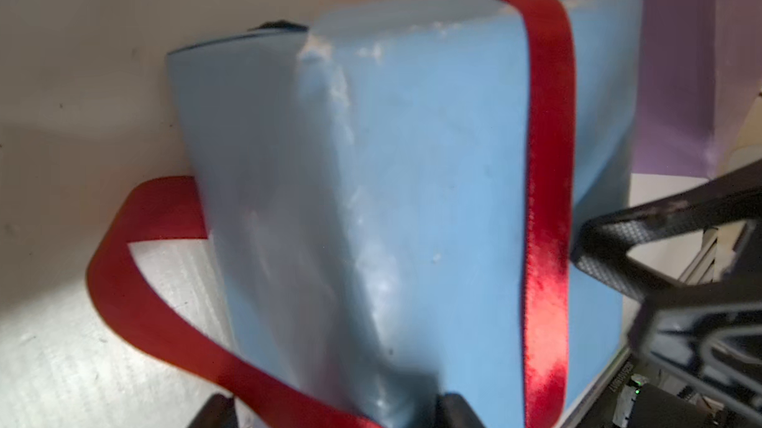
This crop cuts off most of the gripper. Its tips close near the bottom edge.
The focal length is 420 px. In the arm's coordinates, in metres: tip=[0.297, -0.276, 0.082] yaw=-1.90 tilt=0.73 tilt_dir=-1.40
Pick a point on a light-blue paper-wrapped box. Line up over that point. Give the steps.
Light-blue paper-wrapped box: pixel (353, 127)
Spot straight below the gripper: (338, 415)
Offset right in the picture ≈ -0.006 m (as if seen from straight overhead; perspective puts the point's pixel right of the landing spot)
Offset up in the picture ≈ 0.061 m
Picture right, in the arm's axes = (cos(yaw), sin(yaw)) = (cos(-1.90), sin(-1.90)) = (-0.323, -0.946)
Picture up, in the arm's axes = (-sin(yaw), cos(yaw)) = (0.946, -0.323)
Move = offset right × picture right + offset up × picture up = -0.006 × (-0.323, -0.946) + 0.061 × (0.946, -0.323) = (0.060, -0.014) m
New position = tip + move = (0.297, -0.276) + (0.060, -0.014) = (0.357, -0.290) m
Length of the move = √(0.060² + (-0.014)²) = 0.062 m
Lined up already (within 0.02 m)? 0.062 ≥ 0.02, so no
